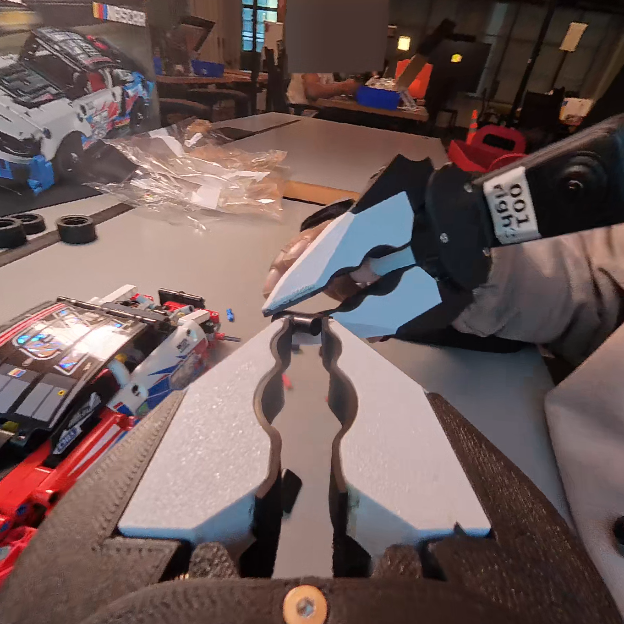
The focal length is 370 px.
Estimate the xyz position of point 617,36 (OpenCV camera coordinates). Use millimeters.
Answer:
(3943, -3477, 5317)

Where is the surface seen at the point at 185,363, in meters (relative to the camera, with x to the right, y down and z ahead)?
(-0.090, 0.039, 0.257)

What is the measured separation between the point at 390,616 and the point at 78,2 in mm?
749

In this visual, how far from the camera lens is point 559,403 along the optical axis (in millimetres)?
282

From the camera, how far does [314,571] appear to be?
17.7 centimetres

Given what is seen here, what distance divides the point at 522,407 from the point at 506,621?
311mm

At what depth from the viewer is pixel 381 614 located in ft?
0.147

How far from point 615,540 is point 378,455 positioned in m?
0.215

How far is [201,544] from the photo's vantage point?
0.057m

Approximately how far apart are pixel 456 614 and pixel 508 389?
0.329 metres

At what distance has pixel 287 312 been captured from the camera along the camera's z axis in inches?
6.55

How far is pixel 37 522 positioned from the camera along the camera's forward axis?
0.155 metres

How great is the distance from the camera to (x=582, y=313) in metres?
0.362

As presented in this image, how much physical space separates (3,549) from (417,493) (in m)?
0.171

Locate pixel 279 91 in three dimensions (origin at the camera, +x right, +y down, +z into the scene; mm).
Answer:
(-237, -1545, 2877)

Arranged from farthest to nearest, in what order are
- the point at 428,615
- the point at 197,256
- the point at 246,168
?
the point at 246,168
the point at 197,256
the point at 428,615

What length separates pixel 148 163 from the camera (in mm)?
601

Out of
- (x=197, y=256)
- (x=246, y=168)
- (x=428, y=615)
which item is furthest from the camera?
(x=246, y=168)

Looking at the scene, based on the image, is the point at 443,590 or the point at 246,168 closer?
the point at 443,590

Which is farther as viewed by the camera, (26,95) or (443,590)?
(26,95)

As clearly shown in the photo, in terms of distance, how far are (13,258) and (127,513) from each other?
484 mm

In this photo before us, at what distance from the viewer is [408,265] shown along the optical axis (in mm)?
203

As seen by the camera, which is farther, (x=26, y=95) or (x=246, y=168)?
(x=246, y=168)
